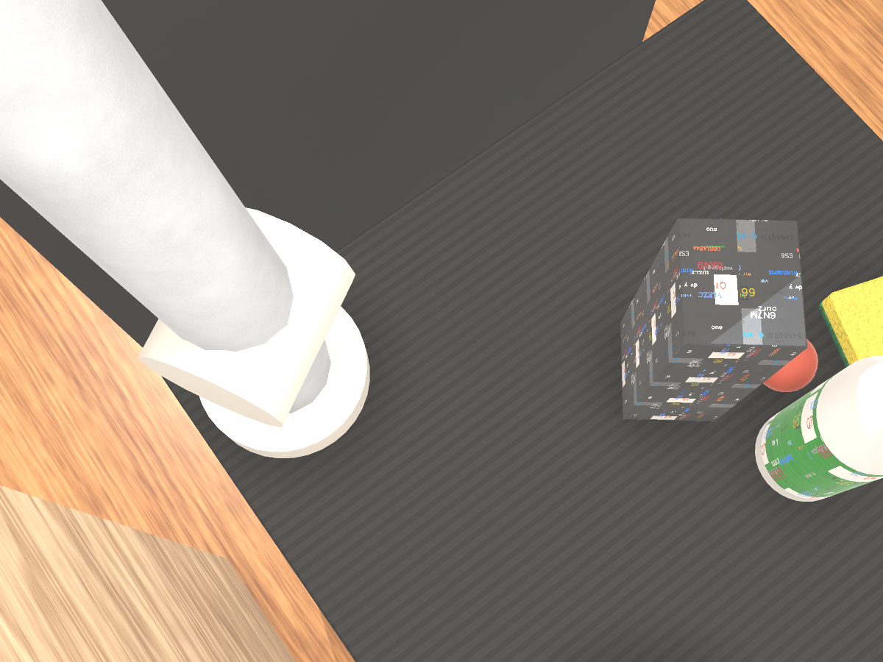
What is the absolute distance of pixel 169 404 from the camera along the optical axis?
5.160 feet

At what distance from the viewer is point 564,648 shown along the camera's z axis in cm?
67.2

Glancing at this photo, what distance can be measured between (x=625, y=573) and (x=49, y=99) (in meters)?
0.50

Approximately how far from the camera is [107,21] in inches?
13.42

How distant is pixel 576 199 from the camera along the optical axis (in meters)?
0.77

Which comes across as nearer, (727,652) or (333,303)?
(333,303)

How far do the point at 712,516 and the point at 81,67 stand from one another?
52.5 cm

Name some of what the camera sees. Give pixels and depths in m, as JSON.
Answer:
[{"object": "box", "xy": [712, 318], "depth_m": 0.533}]

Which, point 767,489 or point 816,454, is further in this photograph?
point 767,489

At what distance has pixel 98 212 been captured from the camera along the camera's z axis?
1.255 feet

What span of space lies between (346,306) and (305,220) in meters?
0.14

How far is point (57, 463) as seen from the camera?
1.55 m

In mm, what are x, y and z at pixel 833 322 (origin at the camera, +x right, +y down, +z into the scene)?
(281, -6, 722)

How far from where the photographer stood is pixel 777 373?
0.69 meters

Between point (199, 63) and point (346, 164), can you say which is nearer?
point (199, 63)

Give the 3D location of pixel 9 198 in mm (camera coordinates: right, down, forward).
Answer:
(-248, -76, 579)

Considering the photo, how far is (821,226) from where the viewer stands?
75.7cm

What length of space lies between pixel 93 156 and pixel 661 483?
0.48 meters
